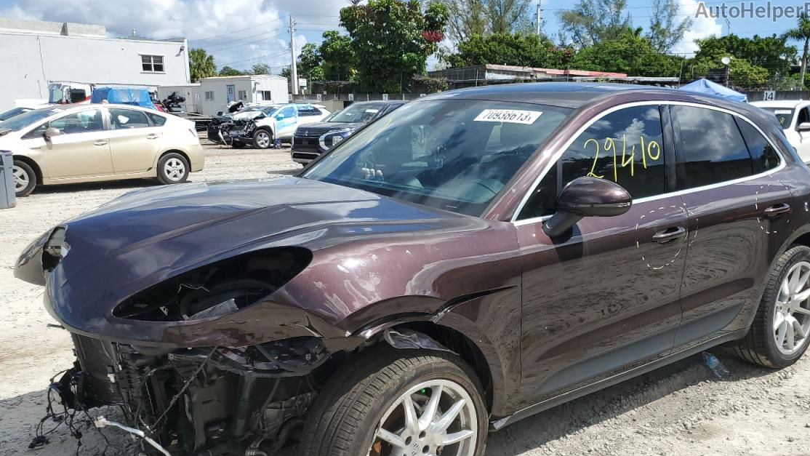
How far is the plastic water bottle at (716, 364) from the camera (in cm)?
479.7
